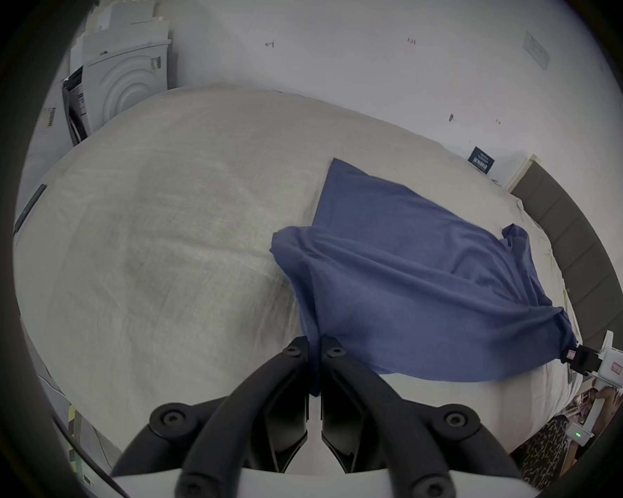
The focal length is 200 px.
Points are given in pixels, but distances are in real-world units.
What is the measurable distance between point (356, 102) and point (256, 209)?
93.2 cm

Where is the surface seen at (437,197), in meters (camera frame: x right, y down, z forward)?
(0.276, -0.115, 0.369)

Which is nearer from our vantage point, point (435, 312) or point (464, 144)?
point (435, 312)

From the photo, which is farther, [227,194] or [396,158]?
[396,158]

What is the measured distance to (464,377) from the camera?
147mm

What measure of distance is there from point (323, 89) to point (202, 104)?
60.7cm

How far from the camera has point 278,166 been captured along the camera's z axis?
0.298 m

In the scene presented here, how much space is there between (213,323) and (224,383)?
2.06 inches

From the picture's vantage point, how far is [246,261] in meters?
0.193

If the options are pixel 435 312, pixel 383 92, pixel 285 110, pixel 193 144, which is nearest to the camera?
pixel 435 312

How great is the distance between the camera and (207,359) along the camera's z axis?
0.131 meters

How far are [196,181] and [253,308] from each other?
0.674 feet

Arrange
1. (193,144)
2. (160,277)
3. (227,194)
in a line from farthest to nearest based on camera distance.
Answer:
(193,144)
(227,194)
(160,277)

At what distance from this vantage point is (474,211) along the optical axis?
1.296 ft

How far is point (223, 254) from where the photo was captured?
192 millimetres

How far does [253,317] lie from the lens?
16.2 cm

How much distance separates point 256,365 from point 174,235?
0.164 metres

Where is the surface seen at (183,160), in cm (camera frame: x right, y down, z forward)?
(-21.7, -15.1, 27.1)

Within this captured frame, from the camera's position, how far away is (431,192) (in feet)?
1.225

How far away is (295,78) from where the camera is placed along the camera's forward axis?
0.754 meters

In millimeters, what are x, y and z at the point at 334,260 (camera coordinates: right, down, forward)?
(24, 12, 199)

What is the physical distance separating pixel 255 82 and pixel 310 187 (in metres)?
0.994

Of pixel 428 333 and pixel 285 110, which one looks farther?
pixel 285 110
